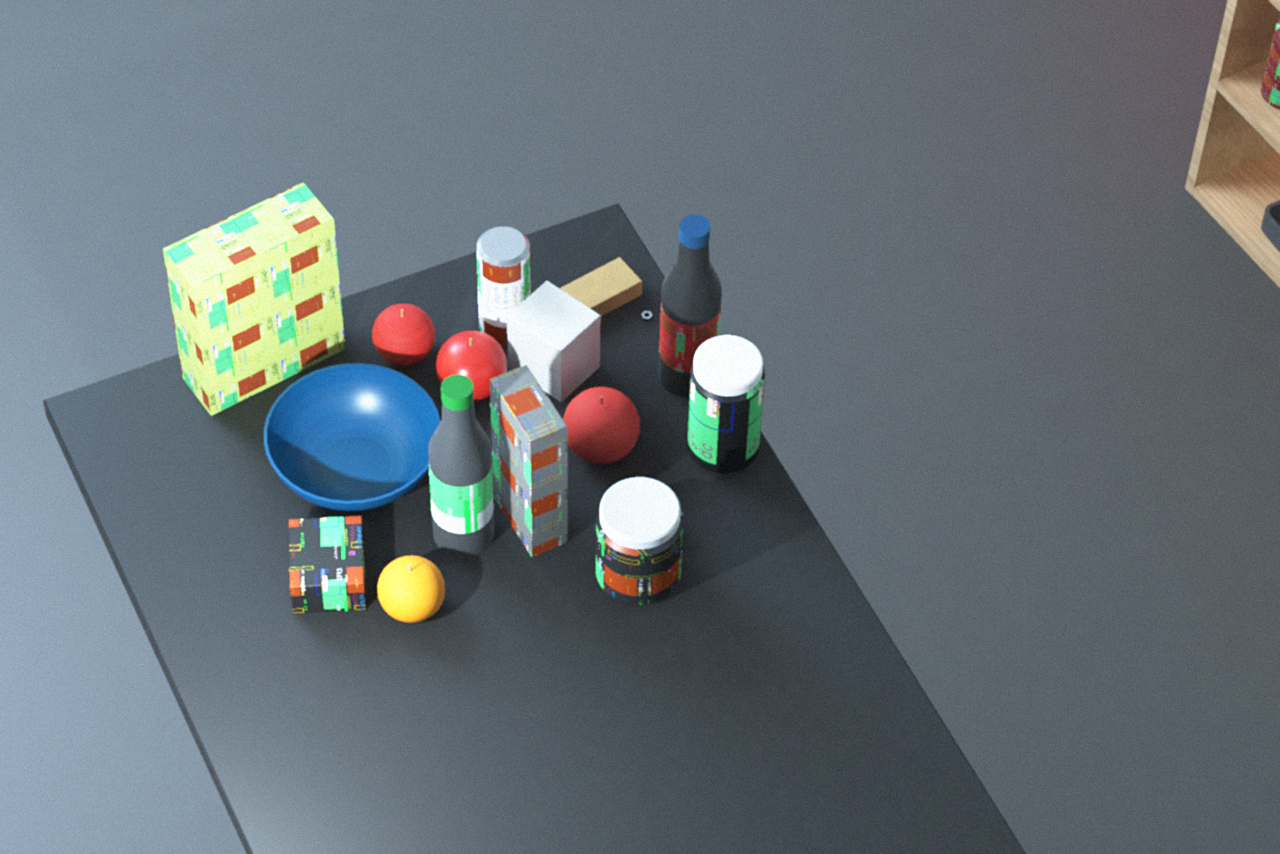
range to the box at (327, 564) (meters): 3.07
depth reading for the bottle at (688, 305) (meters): 3.15
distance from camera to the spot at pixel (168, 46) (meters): 4.66
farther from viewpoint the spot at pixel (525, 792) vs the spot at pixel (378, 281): spot at pixel (378, 281)
